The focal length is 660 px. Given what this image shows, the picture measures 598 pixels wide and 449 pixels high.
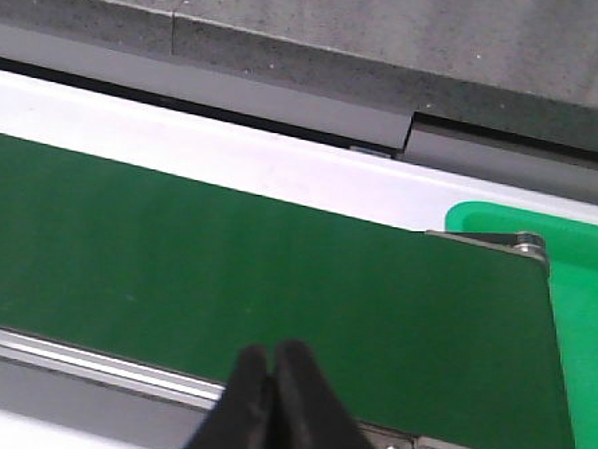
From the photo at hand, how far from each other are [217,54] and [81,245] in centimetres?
25.8

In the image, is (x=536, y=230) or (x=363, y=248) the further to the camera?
(x=536, y=230)

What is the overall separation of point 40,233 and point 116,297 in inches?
2.59

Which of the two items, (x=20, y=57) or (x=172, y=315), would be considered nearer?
(x=172, y=315)

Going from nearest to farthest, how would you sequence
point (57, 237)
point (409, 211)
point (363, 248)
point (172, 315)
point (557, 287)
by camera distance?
point (172, 315) → point (57, 237) → point (363, 248) → point (557, 287) → point (409, 211)

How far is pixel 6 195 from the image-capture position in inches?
15.30

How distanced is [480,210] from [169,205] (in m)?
0.247

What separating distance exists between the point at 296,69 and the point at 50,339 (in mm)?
331

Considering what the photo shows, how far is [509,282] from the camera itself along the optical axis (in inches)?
15.77

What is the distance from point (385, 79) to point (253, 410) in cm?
49.6

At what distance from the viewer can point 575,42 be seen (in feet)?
2.110

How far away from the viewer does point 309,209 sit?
0.425m

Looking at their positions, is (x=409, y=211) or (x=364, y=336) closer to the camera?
(x=364, y=336)

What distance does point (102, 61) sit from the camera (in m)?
0.594

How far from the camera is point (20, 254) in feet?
1.163

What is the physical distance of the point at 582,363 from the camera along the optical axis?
454 mm

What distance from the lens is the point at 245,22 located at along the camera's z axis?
560mm

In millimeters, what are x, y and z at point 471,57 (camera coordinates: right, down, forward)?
(148, -145, 578)

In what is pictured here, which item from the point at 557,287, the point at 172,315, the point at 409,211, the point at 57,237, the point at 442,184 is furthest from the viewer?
the point at 442,184

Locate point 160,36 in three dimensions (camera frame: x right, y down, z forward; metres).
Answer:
(-0.119, -0.161, 0.562)

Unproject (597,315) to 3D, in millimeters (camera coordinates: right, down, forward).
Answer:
(215, 65, 493)

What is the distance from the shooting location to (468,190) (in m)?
0.592

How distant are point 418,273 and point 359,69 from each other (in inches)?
8.88
